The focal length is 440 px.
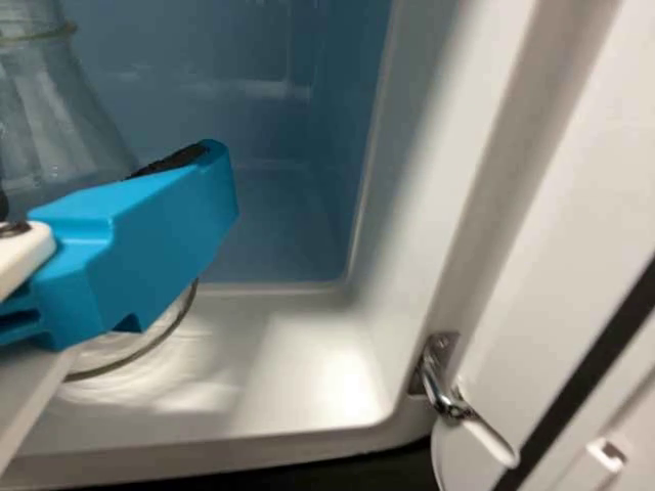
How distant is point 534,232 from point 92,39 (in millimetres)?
290

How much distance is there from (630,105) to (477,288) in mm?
64

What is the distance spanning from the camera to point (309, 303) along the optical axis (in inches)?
9.13

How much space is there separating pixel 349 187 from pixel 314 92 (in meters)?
0.108

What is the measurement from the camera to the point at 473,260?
5.21 inches

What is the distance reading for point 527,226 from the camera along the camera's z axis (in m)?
0.117

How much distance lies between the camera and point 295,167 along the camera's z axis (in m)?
0.344

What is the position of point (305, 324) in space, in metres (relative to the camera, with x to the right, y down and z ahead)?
(-0.009, 0.039, 0.220)

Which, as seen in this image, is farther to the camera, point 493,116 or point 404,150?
point 404,150

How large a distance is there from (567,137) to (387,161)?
3.18 inches

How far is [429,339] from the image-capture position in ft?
0.509

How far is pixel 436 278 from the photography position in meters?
0.139

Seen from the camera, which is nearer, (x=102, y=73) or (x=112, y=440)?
(x=112, y=440)

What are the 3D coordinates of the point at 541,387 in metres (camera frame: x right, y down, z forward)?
(0.060, 0.039, 0.124)

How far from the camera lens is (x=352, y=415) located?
182 millimetres

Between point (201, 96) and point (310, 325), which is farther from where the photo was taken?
point (201, 96)

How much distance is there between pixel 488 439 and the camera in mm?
147

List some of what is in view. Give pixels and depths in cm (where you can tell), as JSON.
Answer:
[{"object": "flask", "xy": [46, 124]}, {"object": "door hinge", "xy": [445, 394], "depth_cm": 15.4}]
